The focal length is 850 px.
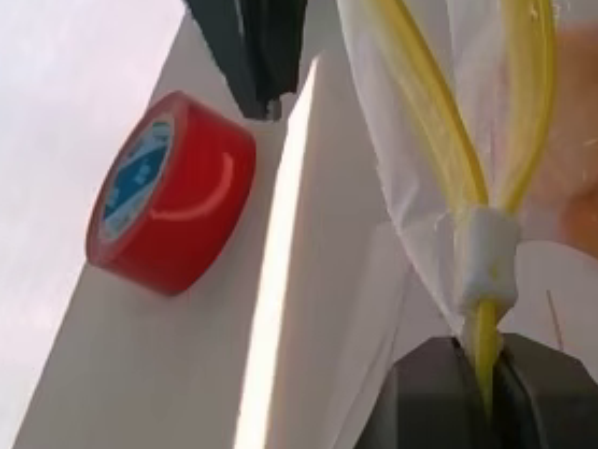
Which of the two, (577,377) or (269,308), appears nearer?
(577,377)

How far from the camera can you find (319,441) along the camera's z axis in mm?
316

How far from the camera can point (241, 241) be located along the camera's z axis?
45.5 cm

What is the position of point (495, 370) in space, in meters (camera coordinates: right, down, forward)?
(0.020, 0.015, 0.084)

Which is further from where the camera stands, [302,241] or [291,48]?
[302,241]

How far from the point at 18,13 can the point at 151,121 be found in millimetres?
393

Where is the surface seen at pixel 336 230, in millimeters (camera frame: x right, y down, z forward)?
(17, 3, 378)

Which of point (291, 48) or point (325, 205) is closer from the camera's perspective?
point (291, 48)

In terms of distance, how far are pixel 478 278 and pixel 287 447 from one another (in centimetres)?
25.8

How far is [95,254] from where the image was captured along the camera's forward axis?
493 mm

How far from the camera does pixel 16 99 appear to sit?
0.840 meters

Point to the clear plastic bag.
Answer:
[416, 95]

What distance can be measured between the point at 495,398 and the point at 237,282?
0.357m

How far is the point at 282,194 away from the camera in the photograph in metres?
0.439

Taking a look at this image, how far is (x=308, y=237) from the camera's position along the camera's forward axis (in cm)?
39.6

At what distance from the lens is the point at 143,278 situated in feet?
1.605

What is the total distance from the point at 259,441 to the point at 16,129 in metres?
0.571

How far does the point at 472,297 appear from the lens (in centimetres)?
9.0
